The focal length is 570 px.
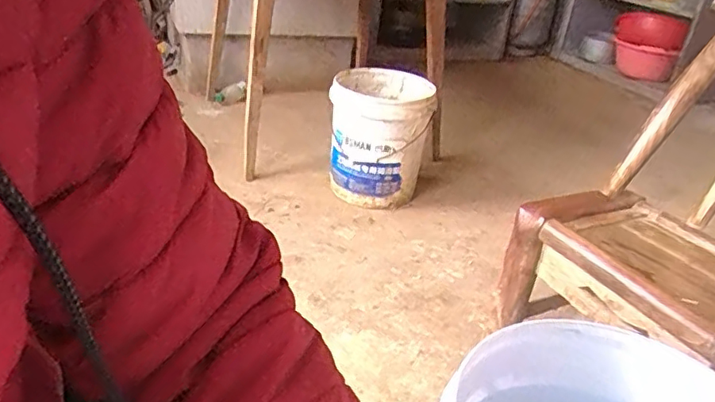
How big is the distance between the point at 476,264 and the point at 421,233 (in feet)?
0.564

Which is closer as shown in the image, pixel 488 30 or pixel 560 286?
pixel 560 286

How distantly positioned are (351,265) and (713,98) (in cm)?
174.1

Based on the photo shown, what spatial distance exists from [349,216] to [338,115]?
264 millimetres

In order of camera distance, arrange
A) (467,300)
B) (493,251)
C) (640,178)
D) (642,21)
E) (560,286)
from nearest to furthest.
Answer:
(560,286) → (467,300) → (493,251) → (640,178) → (642,21)

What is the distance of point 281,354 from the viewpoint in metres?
0.282

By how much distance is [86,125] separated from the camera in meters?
0.205

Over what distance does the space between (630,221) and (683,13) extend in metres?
1.669

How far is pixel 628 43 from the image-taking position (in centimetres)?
252.8

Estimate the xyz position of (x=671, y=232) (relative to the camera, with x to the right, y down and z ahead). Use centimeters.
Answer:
(50.6, 5.1, 90.9)

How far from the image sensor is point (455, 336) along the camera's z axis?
1.069m

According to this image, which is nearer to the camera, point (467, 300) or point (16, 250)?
point (16, 250)

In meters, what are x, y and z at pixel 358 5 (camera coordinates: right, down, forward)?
(0.003, -0.665, 1.924)

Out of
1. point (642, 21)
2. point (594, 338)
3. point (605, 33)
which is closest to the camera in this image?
point (594, 338)

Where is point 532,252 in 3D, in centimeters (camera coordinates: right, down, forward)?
(28.1, 8.3, 90.6)

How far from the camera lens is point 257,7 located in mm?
1395

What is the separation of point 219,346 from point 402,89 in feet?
4.190

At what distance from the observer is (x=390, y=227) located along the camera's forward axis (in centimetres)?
140.4

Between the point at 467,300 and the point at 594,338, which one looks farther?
the point at 467,300

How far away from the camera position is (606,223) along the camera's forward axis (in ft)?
3.100

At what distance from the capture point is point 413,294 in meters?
1.169

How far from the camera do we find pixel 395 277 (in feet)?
3.960

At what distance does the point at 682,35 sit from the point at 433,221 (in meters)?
1.491
